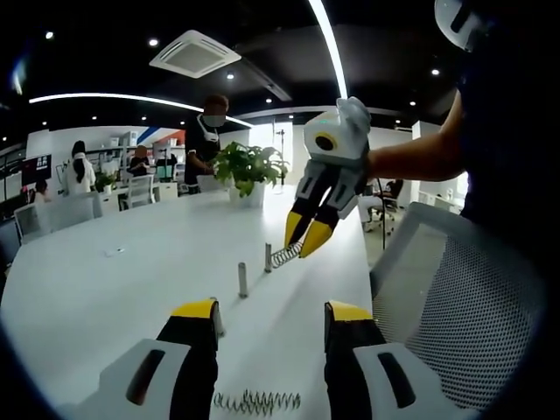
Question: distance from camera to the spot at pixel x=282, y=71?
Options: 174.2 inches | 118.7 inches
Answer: 118.7 inches

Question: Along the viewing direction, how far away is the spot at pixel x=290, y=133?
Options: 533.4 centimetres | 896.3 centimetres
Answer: 533.4 centimetres

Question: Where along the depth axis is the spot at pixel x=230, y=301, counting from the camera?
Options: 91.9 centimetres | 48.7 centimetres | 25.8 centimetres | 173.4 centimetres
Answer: 25.8 centimetres

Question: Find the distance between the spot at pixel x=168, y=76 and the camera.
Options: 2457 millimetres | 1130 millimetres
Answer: 2457 millimetres

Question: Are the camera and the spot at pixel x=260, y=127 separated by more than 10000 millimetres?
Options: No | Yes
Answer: No

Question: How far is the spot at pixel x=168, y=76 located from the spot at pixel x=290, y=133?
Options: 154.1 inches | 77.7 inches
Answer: 154.1 inches

